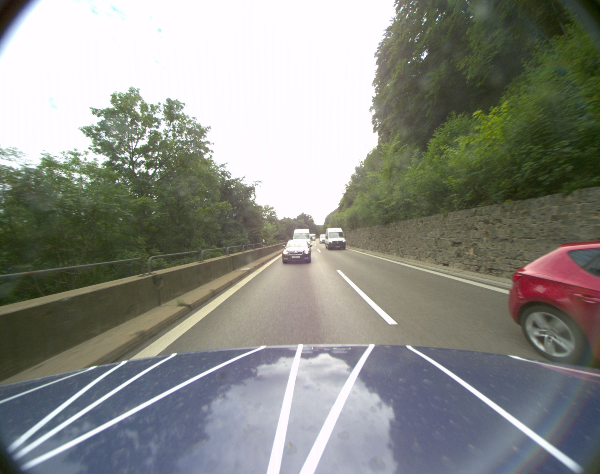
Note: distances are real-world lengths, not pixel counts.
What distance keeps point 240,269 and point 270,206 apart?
62.0 metres

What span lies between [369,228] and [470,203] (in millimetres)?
13271

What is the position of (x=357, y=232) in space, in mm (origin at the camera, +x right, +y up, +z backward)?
(7262, 916, -27404)

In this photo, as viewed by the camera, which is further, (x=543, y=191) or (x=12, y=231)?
(x=12, y=231)

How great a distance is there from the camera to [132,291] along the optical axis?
13.2 feet

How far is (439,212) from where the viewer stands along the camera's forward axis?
1096 centimetres

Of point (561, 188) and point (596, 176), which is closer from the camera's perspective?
point (596, 176)

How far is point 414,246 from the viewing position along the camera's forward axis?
39.4 ft

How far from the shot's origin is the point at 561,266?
2.41 metres

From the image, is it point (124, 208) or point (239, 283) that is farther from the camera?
point (124, 208)

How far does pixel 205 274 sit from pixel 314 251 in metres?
17.3

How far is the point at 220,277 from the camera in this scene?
317 inches

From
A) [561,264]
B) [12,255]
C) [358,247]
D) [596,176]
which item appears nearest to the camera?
[561,264]

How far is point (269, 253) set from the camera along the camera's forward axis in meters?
18.7

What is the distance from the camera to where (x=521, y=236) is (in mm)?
6171

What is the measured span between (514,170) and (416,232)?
5726 mm

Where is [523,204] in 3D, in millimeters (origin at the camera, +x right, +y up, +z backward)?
(7287, 1143, -6907)

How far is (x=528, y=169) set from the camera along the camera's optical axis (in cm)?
580

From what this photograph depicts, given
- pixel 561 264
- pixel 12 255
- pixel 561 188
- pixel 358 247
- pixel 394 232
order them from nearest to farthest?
pixel 561 264 → pixel 561 188 → pixel 12 255 → pixel 394 232 → pixel 358 247

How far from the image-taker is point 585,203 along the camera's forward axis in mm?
4878

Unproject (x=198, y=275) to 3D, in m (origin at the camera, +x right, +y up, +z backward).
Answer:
(-3.19, -1.12, -6.58)

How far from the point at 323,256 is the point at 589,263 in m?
15.9

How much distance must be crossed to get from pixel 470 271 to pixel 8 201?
41.1ft
